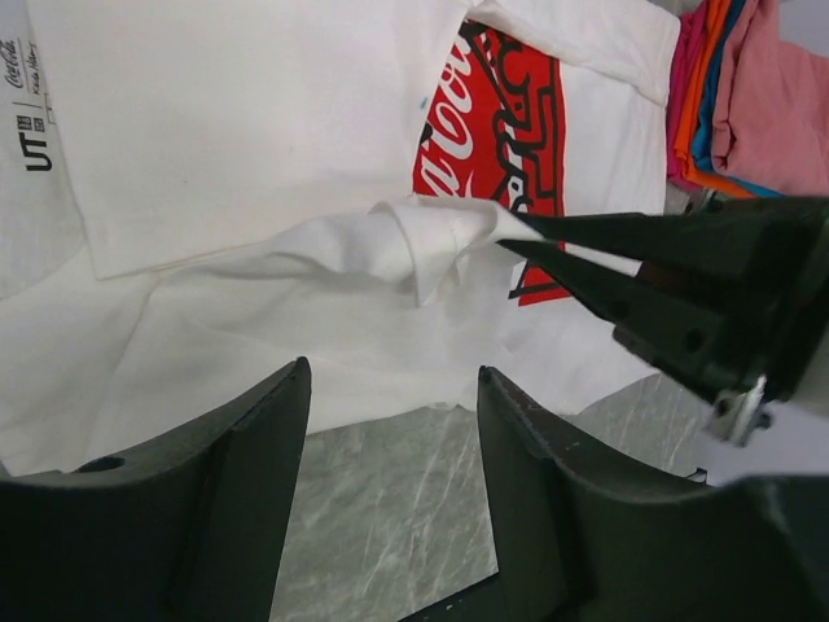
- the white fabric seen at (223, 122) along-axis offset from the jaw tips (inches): 6
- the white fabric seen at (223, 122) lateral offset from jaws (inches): left: 3
